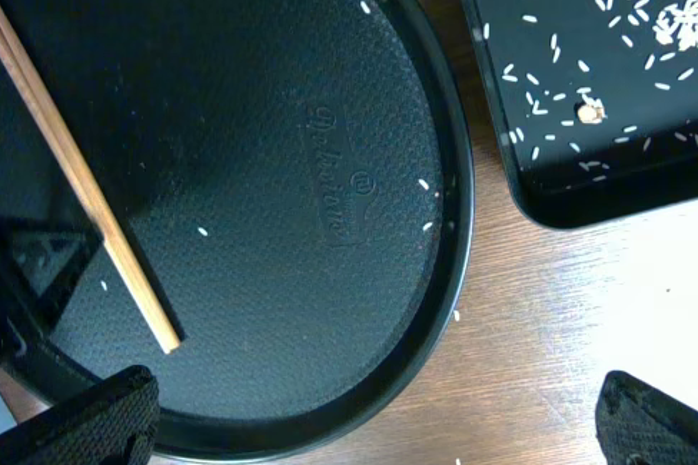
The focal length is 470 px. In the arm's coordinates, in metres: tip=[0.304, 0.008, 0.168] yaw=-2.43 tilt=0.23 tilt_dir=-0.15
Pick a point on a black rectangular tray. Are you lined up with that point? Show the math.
Black rectangular tray: at (594, 153)
Where the gripper would land: (424, 208)
Offset right in the picture ≈ 0.086 m
Offset up in the picture ≈ 0.033 m
Picture right, in the arm's axes = (cos(yaw), sin(yaw)) = (cos(-2.43), sin(-2.43)) = (-0.757, -0.653)
Picture up, in the arm's axes = (-sin(yaw), cos(yaw)) = (0.653, -0.757)
Move = offset right × picture right + offset up × picture up = 0.086 × (-0.757, -0.653) + 0.033 × (0.653, -0.757) = (-0.044, -0.081) m
Goal = tip + move = (0.304, 0.008) + (-0.044, -0.081) = (0.260, -0.073) m
Length of the move = √((-0.044)² + (-0.081)²) = 0.092 m
Lined up (within 0.02 m)? 0.092 ≥ 0.02, so no
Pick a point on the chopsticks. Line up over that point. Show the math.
Chopsticks: at (72, 168)
Where the gripper would land: (424, 208)
Offset right in the picture ≈ -0.218 m
Offset up in the picture ≈ 0.018 m
Picture right, in the arm's axes = (cos(yaw), sin(yaw)) = (cos(-2.43), sin(-2.43)) = (-0.757, -0.653)
Picture up, in the arm's axes = (-sin(yaw), cos(yaw)) = (0.653, -0.757)
Move = offset right × picture right + offset up × picture up = -0.218 × (-0.757, -0.653) + 0.018 × (0.653, -0.757) = (0.177, 0.129) m
Goal = tip + move = (0.304, 0.008) + (0.177, 0.129) = (0.481, 0.137) m
Length of the move = √(0.177² + 0.129²) = 0.219 m
Lined up already (within 0.02 m)? 0.219 ≥ 0.02, so no
